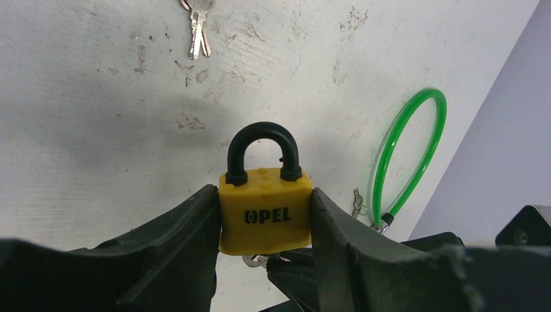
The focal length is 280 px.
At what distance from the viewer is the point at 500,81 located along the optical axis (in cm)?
62.3

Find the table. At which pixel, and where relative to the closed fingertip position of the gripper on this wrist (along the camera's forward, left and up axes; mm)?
(97,130), offset (9, 95, 33)

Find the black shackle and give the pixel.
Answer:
[263,140]

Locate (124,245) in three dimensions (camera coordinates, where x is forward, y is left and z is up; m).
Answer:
(0.071, 0.038, -0.022)

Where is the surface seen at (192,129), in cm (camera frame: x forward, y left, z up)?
(19.5, 5.7, 2.1)

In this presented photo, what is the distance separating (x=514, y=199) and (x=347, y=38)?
58.0cm

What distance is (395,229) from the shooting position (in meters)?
0.584

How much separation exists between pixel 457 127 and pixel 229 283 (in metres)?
0.530

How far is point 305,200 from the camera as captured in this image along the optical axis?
0.431 ft

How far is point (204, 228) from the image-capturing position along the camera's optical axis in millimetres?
106

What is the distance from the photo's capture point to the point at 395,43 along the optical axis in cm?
30.6

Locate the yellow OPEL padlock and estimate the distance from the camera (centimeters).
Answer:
(265, 213), 13.0 centimeters

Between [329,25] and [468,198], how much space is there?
0.603 meters

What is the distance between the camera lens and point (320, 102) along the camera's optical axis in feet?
0.882

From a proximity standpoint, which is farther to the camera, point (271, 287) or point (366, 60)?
point (271, 287)

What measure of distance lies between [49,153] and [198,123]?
0.086 meters

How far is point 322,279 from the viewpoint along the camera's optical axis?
0.321 feet

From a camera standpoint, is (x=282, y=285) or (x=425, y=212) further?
(x=425, y=212)

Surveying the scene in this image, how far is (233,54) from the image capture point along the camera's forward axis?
0.191m

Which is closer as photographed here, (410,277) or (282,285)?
(410,277)

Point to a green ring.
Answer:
[409, 156]
